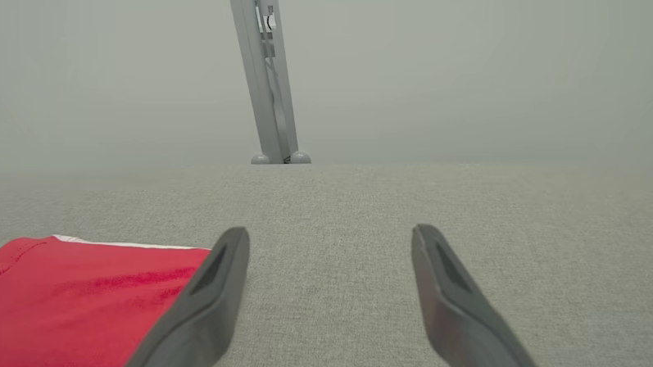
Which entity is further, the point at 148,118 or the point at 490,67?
the point at 148,118

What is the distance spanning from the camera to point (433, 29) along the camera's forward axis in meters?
0.631

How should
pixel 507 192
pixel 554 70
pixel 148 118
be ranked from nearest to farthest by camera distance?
pixel 507 192 < pixel 554 70 < pixel 148 118

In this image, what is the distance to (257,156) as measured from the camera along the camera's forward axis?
79.8 cm

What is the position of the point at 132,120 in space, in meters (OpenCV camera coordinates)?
(-0.382, -0.122, 0.796)

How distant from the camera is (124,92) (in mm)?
767

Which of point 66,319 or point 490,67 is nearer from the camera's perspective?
point 66,319

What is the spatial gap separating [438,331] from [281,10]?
0.658m

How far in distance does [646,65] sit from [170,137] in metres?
0.812

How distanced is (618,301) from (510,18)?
0.473 meters

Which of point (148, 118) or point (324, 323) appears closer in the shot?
point (324, 323)

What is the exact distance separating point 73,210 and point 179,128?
0.395m

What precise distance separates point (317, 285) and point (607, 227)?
24.5cm

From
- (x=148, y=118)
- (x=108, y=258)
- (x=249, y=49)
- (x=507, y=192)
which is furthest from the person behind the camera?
(x=148, y=118)

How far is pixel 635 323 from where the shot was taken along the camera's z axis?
0.807 feet

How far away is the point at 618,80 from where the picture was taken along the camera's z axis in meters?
0.618

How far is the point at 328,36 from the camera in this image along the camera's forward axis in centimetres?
66.6

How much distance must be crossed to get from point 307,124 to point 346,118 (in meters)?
0.076

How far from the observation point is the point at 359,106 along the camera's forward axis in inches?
28.33

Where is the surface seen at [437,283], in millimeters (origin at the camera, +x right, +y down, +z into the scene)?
(24, 21, 86)

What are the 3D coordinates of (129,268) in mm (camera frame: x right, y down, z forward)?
(-129, 56, 262)

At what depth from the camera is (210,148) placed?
80.6cm

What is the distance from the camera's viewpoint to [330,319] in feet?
0.872
